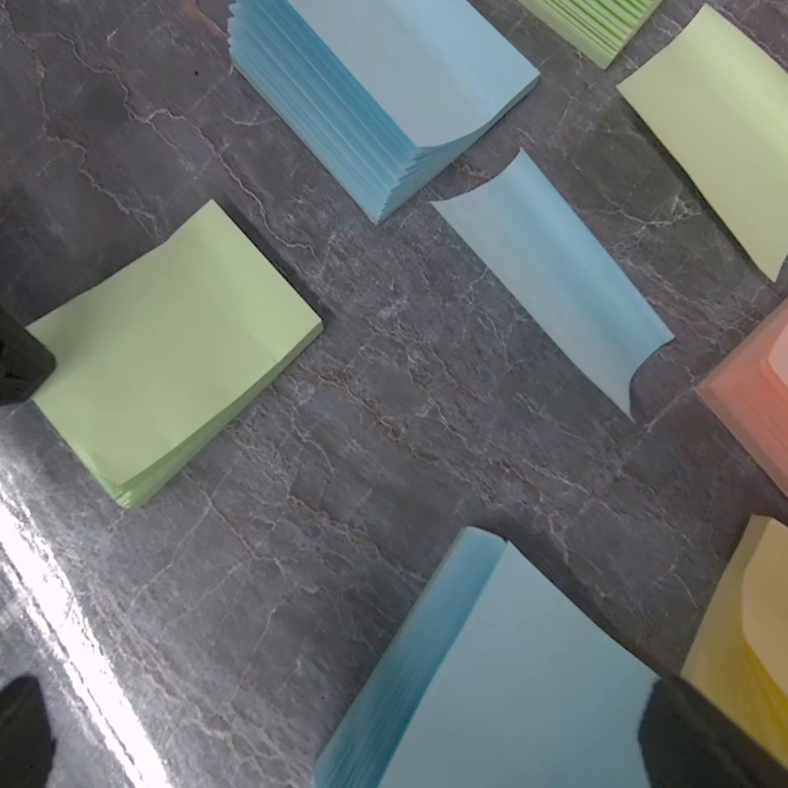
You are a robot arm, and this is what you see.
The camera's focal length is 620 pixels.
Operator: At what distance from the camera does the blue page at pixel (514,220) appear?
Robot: 21.6 centimeters.
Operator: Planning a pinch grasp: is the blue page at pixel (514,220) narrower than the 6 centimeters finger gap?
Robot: Yes.
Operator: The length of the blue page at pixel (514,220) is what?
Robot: 7.8 centimeters.
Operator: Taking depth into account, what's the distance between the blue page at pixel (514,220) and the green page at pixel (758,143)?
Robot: 9.7 centimeters.
